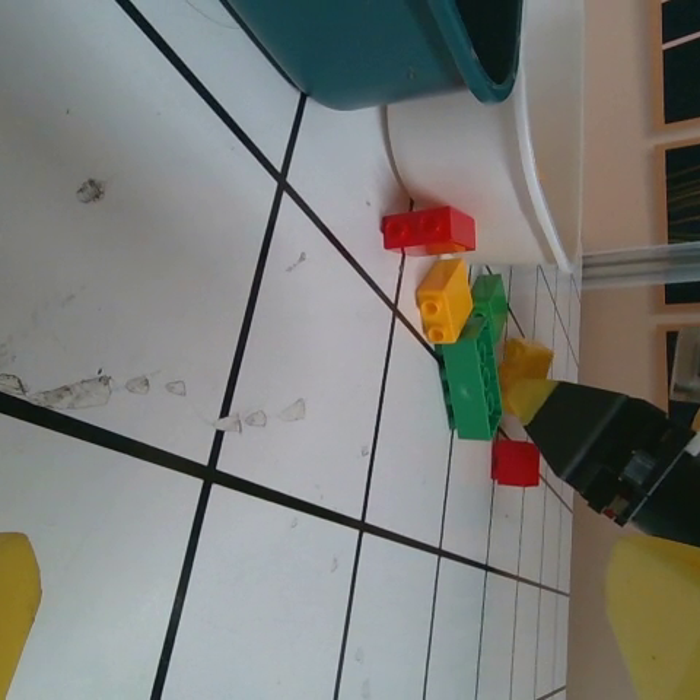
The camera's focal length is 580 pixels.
When the studded yellow brick at (442, 295) and the teal container at (355, 54) are compared, the object farther from the robot's fingertips is the studded yellow brick.
the teal container at (355, 54) is the destination; in depth from the camera, the green brick at (468, 372) goes closer
The way the green brick at (468, 372) must go, vertically in the frame, to land at the teal container at (355, 54) is up.
The horizontal direction the teal container at (355, 54) must move in the image to reach the green brick at (468, 372) is right.
